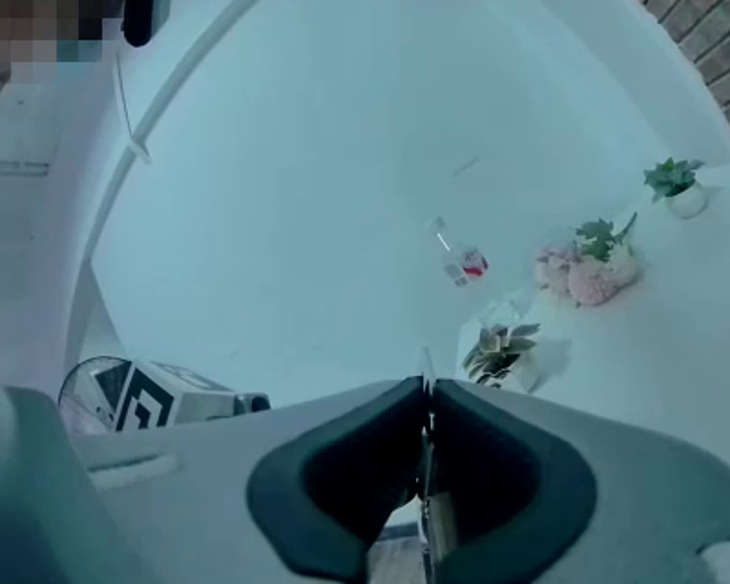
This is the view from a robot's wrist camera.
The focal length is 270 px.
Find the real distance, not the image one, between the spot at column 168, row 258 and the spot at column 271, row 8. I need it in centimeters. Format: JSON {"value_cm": 106.0}
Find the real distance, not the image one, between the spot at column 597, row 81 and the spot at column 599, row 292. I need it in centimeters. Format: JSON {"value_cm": 51.2}
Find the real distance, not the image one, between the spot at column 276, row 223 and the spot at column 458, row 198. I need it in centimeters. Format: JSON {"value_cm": 55.7}
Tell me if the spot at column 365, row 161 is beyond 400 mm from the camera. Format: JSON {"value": true}
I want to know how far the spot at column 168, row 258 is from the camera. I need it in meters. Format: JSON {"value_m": 1.121}
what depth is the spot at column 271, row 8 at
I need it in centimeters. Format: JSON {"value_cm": 70.5}
